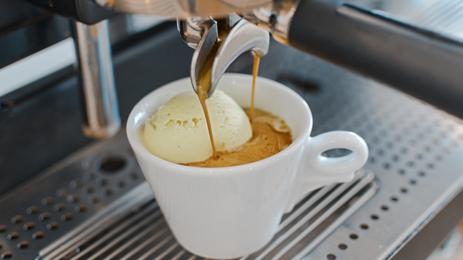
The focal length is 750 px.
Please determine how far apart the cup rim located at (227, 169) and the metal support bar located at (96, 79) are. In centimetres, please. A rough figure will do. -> 9 centimeters
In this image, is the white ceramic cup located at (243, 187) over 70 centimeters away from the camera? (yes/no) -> no
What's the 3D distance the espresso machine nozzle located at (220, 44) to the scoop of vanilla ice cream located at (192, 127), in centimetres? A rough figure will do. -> 6 centimeters
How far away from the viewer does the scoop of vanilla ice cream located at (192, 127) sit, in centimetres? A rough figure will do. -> 36 centimeters
